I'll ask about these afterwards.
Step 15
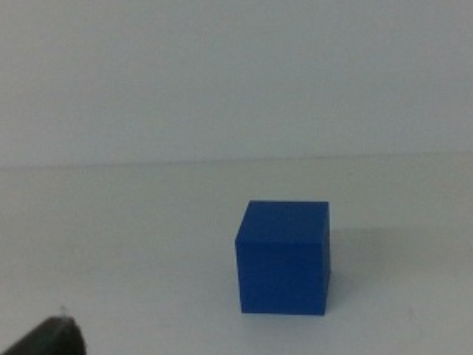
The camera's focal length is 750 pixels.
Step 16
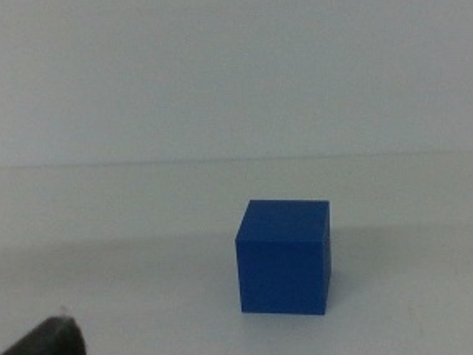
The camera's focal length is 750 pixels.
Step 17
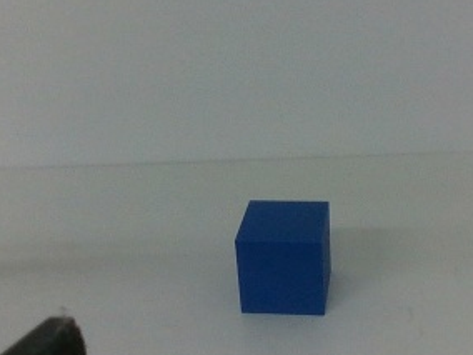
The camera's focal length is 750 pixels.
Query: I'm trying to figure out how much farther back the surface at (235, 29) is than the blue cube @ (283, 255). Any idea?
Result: Around 18.6cm.
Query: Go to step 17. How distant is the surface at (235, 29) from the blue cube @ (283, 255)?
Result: Around 24.9cm.
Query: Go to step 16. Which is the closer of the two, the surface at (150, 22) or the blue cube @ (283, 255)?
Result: The blue cube @ (283, 255).
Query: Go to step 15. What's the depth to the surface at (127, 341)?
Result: Around 43.8cm.
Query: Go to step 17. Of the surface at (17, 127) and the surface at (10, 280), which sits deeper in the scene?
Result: The surface at (17, 127).
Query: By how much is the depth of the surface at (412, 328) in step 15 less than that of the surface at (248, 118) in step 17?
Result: 21.9cm.
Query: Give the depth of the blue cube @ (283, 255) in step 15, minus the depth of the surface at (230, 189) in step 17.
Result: -18.1cm.
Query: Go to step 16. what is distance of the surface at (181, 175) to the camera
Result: Around 63.4cm.
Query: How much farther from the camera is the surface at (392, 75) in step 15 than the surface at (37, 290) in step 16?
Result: 12.3cm.
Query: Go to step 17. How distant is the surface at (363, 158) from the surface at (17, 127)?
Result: Around 30.1cm.
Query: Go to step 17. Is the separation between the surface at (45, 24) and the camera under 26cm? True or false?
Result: False.
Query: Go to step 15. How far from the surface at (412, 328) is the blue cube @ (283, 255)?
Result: Around 8.4cm.
